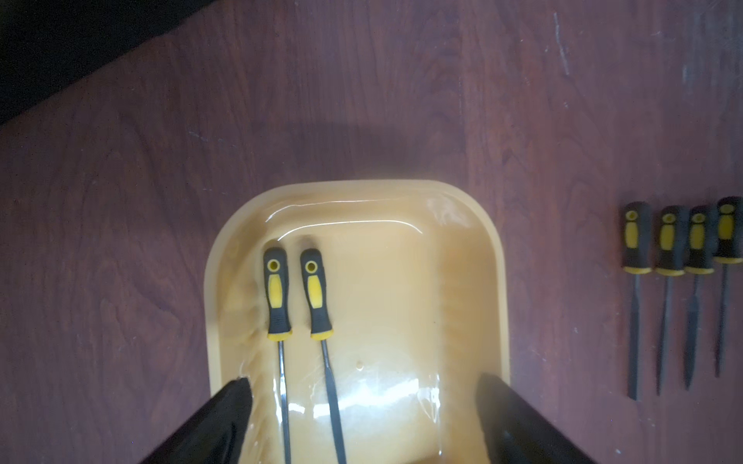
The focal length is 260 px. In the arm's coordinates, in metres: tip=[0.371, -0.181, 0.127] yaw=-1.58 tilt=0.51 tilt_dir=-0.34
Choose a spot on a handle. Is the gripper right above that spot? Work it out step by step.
Handle: pixel (310, 260)
Going straight down, the gripper lands at: (340, 310)
Offset right in the image: about -0.022 m
Offset up in the image: about 0.038 m
Image right, in the arm's axes = (cos(yaw), sin(yaw)) = (cos(-1.58), sin(-1.58)) = (-0.009, -1.000)
Image up, in the arm's axes = (-sin(yaw), cos(yaw)) = (1.000, -0.009)
Move = offset right * image right + offset up * image up = -0.022 * (-0.009, -1.000) + 0.038 * (1.000, -0.009) = (0.038, 0.022) m
New position = tip + move = (0.371, -0.181) + (0.038, 0.022) = (0.409, -0.159) m
Length of the move = sqrt(0.038^2 + 0.022^2) = 0.044 m
Lined up (within 0.02 m)? 0.044 >= 0.02, so no
